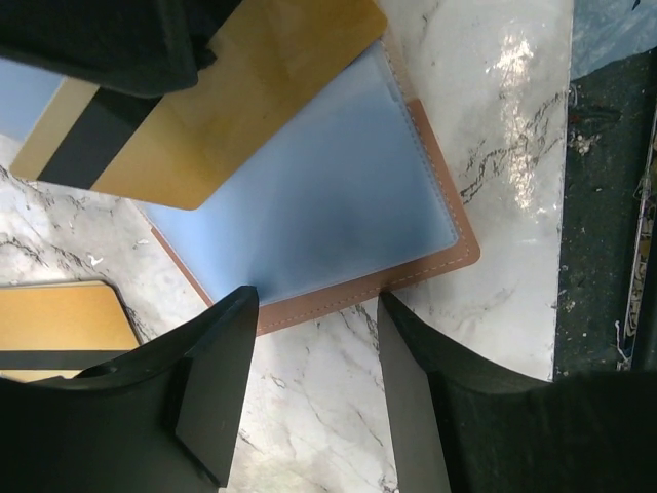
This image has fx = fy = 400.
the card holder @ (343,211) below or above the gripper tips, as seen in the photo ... above
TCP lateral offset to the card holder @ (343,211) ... right 0.010 m
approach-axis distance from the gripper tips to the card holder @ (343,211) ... 0.010 m
